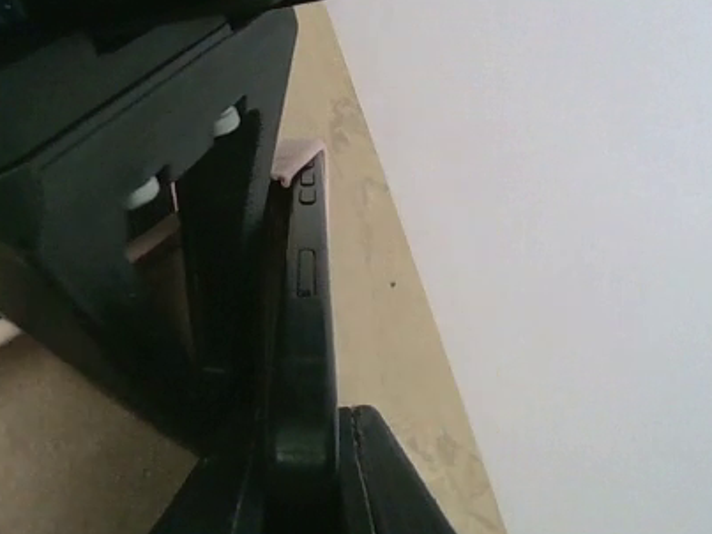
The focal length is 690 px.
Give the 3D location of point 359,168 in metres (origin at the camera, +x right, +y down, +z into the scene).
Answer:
(0.003, -0.085, 0.596)

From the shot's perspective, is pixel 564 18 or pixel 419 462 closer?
pixel 564 18

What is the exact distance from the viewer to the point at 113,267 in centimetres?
8.1

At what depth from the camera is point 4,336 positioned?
0.088 m

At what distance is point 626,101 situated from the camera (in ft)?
1.612

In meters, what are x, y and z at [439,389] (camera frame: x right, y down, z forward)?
(0.067, 0.100, 0.588)

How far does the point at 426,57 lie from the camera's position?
0.580 metres

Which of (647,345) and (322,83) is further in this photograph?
(322,83)

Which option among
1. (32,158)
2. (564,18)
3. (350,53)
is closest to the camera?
(32,158)

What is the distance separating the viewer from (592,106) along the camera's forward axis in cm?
50.6

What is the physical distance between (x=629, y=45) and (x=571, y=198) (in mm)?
116

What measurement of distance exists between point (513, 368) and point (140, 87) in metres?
0.531

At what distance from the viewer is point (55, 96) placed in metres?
0.067

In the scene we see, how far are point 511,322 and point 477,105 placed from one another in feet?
0.579

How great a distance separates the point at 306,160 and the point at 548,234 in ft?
1.395

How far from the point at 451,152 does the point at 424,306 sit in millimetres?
133

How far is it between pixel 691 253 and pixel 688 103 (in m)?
0.101

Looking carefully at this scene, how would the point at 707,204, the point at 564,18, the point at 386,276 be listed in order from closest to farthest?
the point at 707,204 → the point at 564,18 → the point at 386,276

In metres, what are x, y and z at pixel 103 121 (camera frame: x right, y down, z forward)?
(-0.028, -0.016, 0.073)

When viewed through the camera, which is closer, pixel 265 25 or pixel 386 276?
pixel 265 25

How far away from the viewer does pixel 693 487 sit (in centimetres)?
50.9

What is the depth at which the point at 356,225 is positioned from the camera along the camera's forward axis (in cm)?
57.0

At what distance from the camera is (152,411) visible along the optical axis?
101 mm
